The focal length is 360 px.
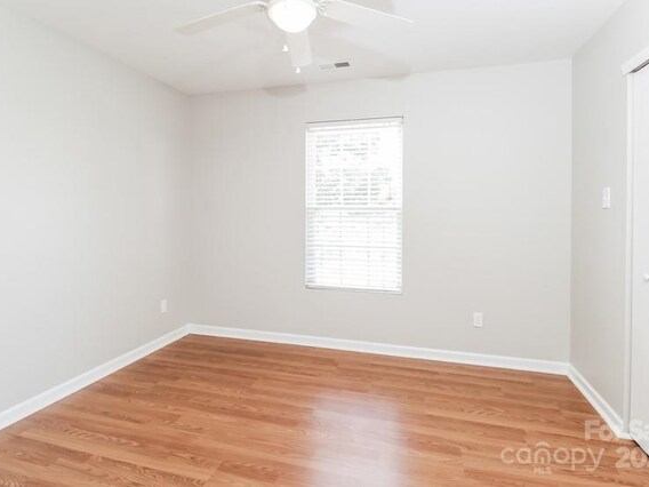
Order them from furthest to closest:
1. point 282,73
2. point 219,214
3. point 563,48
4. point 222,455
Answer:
1. point 219,214
2. point 282,73
3. point 563,48
4. point 222,455

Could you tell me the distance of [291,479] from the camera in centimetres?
182

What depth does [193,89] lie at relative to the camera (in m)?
3.78

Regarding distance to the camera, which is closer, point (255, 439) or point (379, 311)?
point (255, 439)

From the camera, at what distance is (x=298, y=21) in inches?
66.1

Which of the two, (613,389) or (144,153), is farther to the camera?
(144,153)

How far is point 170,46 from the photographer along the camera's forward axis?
283cm

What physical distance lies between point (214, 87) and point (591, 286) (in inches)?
148

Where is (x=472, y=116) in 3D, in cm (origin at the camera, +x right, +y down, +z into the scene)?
(129, -111, 313)

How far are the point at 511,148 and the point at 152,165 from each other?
3.26m

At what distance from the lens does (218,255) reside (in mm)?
3945

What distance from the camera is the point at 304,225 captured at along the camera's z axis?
3638 millimetres

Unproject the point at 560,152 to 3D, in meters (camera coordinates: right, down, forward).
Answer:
(1.94, -0.75, 2.93)

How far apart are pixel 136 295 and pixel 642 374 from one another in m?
3.76

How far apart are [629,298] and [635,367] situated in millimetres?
387

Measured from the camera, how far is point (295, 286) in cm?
370

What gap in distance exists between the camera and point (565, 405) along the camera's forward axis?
2471 mm

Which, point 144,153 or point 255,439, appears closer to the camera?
point 255,439

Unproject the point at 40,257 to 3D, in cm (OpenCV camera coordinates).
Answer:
(-192, 10, 254)

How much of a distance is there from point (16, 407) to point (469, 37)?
391 cm

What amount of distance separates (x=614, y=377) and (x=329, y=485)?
188cm

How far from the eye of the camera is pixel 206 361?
10.9ft

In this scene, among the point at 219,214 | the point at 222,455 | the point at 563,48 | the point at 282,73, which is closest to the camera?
the point at 222,455
